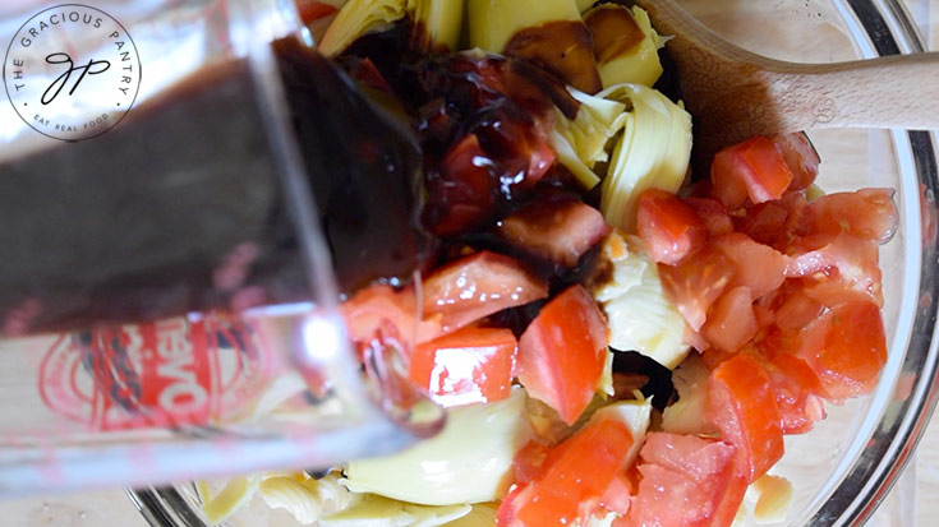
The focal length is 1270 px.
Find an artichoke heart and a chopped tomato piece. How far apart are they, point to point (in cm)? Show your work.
Artichoke heart: pixel (452, 458), depth ~ 29.4 cm
Chopped tomato piece: pixel (565, 352), depth ~ 27.0 cm
Difference across the image ~ 3.6 cm
Depth difference = 29.4 - 27.0 = 2.4 cm
Distance = sqrt(difference across the image**2 + depth difference**2) = sqrt(3.6**2 + 2.4**2) = 4.3 cm
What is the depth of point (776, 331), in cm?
30.3
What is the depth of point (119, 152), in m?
0.22
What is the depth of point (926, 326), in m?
0.34
